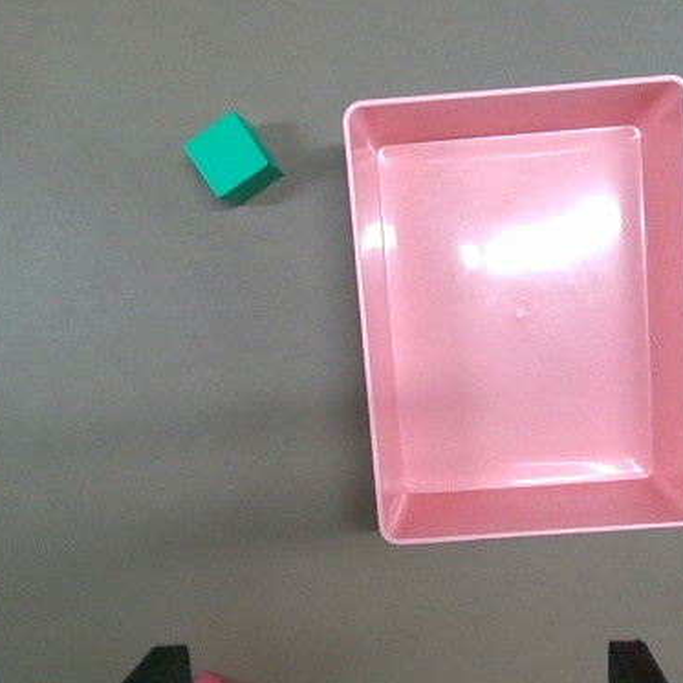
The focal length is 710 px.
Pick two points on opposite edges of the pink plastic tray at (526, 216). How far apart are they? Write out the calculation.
Real size ≈ 32.5 cm
Opposite edges: (515, 90), (551, 532)
Size in the image = √((551 − 515)² + (532 − 90)²) = 443 px
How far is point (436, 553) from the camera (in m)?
0.638
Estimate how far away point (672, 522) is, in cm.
52.8
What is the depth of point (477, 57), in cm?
57.4
